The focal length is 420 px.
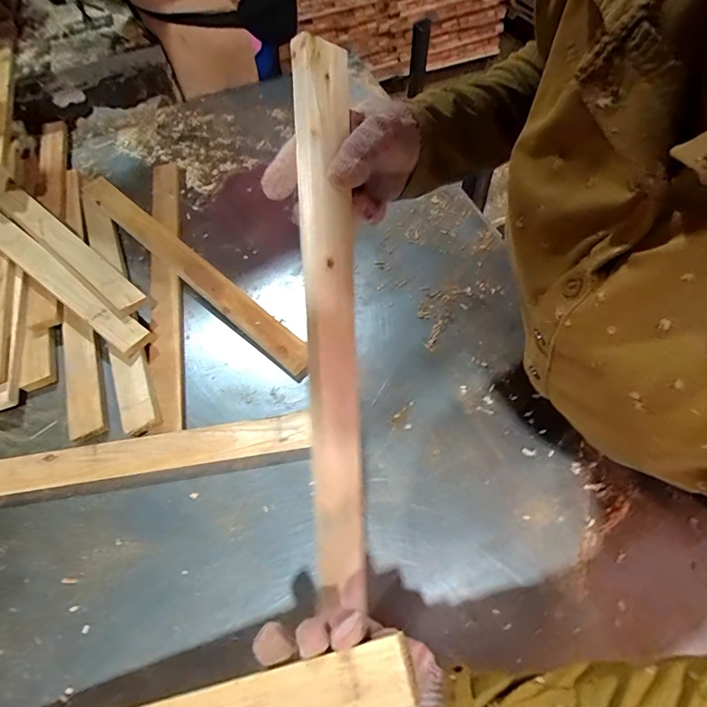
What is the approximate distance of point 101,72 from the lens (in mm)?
798

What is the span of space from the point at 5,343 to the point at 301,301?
39.0 cm

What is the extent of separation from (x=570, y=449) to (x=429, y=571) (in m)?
0.203

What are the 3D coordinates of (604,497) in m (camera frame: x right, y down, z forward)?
(0.261, 0.149, 0.436)

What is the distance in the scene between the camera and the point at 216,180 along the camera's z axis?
29.00 inches

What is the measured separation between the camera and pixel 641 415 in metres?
0.206

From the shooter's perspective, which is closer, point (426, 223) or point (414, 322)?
point (414, 322)

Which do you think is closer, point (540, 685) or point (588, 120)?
point (588, 120)

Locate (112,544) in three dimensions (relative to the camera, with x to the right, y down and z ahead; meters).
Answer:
(-0.255, 0.202, 0.445)

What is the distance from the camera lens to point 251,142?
0.788 m

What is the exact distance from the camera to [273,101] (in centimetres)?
83.0

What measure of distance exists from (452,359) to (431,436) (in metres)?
0.105

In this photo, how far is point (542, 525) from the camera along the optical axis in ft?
1.404

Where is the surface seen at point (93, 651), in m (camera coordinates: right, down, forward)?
(-0.245, 0.281, 0.396)

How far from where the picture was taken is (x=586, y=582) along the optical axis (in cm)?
40.1

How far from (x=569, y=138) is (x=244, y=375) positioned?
44.2cm

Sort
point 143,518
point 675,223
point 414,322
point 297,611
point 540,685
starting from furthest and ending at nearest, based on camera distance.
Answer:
point 414,322
point 143,518
point 297,611
point 540,685
point 675,223

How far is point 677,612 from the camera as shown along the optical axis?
386 millimetres

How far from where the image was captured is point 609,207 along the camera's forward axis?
0.207 meters

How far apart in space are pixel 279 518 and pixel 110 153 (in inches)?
29.87

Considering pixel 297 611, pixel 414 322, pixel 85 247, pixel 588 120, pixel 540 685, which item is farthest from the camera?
pixel 85 247

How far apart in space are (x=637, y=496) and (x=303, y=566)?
0.352 metres

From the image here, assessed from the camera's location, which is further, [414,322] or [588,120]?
[414,322]
